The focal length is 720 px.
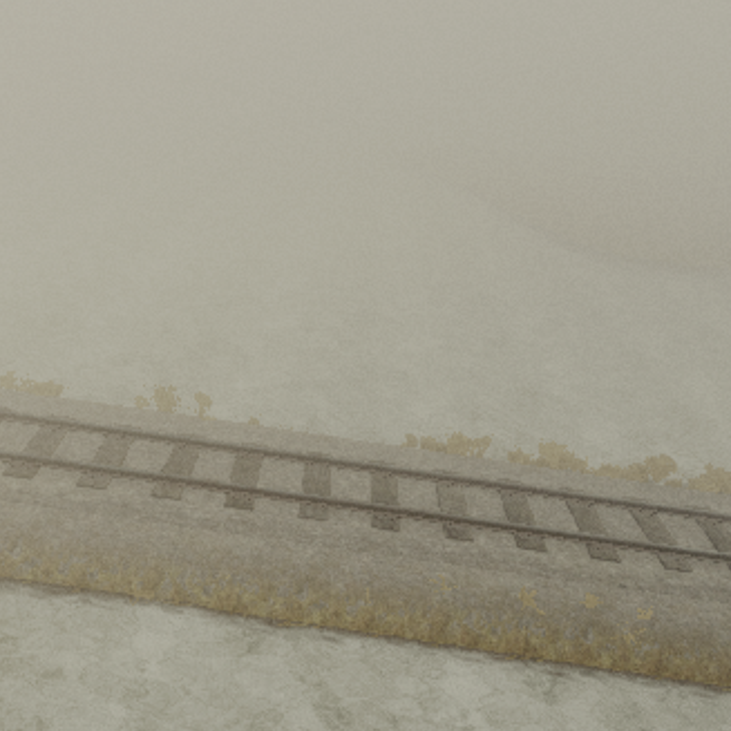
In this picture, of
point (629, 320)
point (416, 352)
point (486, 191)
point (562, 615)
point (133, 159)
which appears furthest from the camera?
point (486, 191)

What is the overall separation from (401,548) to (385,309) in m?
16.5

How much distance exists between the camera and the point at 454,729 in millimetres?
10529

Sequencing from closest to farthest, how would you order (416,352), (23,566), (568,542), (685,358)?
(23,566) < (568,542) < (416,352) < (685,358)

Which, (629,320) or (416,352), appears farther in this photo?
(629,320)

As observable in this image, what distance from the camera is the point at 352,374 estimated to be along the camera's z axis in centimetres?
2233

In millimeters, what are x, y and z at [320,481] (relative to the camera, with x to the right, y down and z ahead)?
(-955, 2433, 14558)

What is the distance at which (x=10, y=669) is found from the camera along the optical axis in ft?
33.0

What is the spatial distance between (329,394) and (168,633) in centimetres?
1032

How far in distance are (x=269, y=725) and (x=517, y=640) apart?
4.58 meters

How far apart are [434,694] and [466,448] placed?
7.12 metres

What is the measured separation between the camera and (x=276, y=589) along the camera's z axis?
11.9 meters

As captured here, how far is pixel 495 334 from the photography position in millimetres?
27993

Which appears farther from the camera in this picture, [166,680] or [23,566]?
[23,566]

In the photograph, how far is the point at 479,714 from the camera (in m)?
10.9

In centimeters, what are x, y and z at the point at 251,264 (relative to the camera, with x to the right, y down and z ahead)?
(-514, -433, 3190)

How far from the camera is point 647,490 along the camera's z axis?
55.9ft

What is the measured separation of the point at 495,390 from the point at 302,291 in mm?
9928

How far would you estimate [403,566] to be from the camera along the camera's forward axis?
12.8 m

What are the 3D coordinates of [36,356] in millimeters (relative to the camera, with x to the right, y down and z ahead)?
(-9464, -224, 19947)

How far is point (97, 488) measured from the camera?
1303 centimetres
